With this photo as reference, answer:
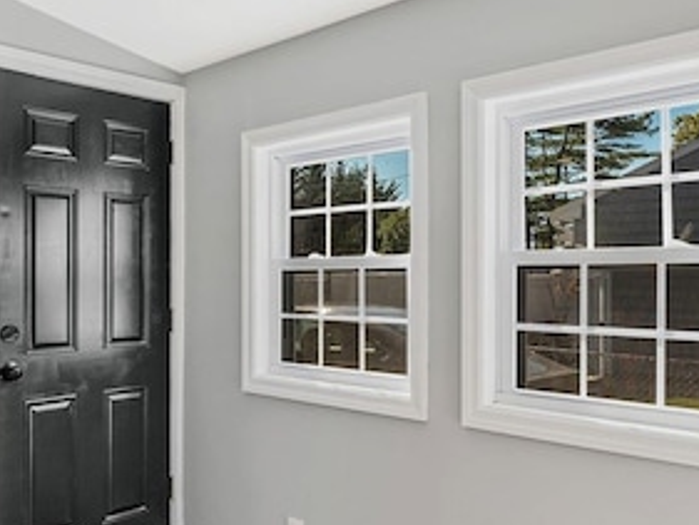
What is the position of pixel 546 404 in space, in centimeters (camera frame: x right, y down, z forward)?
(61, 44, 227)

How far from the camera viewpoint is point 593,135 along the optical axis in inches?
88.0

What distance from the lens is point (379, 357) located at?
284cm

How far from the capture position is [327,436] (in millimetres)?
2810

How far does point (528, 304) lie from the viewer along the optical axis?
7.73ft

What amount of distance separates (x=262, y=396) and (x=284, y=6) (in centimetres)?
153

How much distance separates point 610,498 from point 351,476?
3.27 feet

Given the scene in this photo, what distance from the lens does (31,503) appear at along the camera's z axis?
2879mm

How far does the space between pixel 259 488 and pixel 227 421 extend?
0.33 m

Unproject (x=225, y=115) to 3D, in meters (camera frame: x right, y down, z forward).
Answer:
(-0.54, -0.63, 3.25)

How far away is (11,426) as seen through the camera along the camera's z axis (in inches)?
112

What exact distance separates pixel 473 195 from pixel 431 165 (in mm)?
215

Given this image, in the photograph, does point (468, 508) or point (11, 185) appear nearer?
point (468, 508)

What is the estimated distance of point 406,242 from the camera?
2.75 m

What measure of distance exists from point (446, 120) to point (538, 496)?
1.22 m

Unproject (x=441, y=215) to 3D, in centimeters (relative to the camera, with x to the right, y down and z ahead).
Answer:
(31, -15, 246)

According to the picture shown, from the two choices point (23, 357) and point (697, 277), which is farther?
point (23, 357)

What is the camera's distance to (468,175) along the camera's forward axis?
2358mm

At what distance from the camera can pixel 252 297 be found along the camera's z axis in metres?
3.12

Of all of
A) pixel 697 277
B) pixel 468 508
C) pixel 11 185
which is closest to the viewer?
pixel 697 277

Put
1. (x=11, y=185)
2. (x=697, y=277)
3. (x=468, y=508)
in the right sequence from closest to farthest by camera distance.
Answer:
(x=697, y=277) → (x=468, y=508) → (x=11, y=185)

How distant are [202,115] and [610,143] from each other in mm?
1867

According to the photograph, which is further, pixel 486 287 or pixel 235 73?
pixel 235 73
